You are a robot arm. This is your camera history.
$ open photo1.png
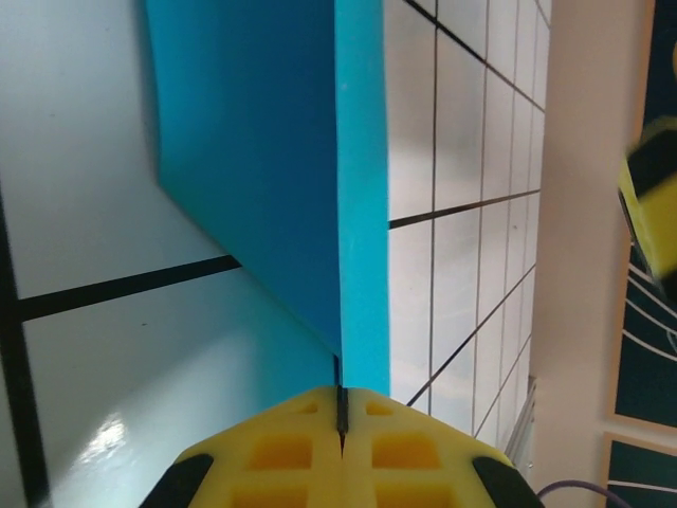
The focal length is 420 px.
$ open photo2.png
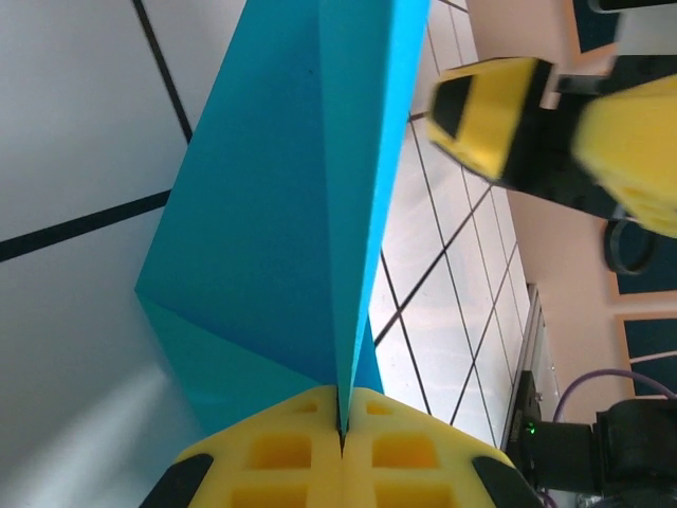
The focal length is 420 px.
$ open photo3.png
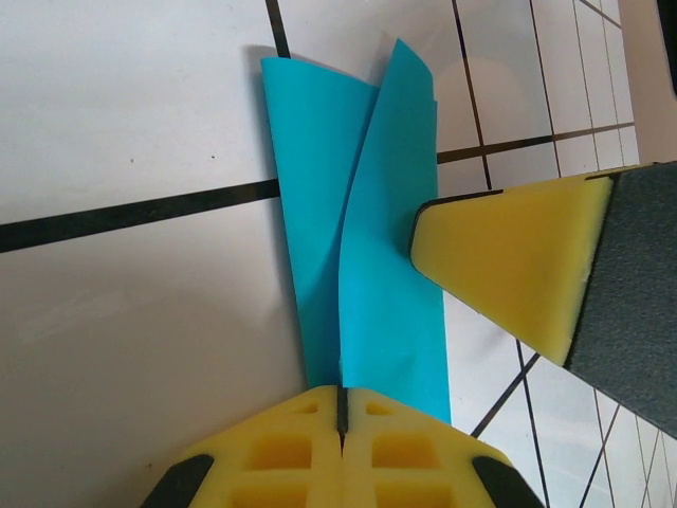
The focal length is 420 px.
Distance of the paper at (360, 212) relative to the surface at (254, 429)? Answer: Estimated: 5.8 centimetres.
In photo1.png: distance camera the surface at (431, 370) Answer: Maybe 25.3 centimetres.
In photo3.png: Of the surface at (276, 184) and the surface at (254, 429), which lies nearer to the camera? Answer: The surface at (254, 429) is in front.
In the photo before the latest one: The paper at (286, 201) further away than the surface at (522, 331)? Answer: No
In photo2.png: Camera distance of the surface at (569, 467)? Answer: 37.1 centimetres, roughly.
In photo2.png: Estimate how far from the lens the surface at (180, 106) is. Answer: Its depth is about 13.0 centimetres.
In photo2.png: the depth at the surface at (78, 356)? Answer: Its depth is about 9.7 centimetres.
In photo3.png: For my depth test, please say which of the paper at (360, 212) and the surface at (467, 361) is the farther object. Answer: The surface at (467, 361) is farther.
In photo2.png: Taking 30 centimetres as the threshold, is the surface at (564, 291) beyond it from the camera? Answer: Yes
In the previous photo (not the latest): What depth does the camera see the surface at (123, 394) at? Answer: Its depth is about 10.4 centimetres.
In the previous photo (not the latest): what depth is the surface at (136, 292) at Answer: 11.1 centimetres.
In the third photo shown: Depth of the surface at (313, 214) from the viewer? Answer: The surface at (313, 214) sits about 9.8 centimetres away.
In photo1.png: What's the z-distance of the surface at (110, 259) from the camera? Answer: It's about 8.5 centimetres away.
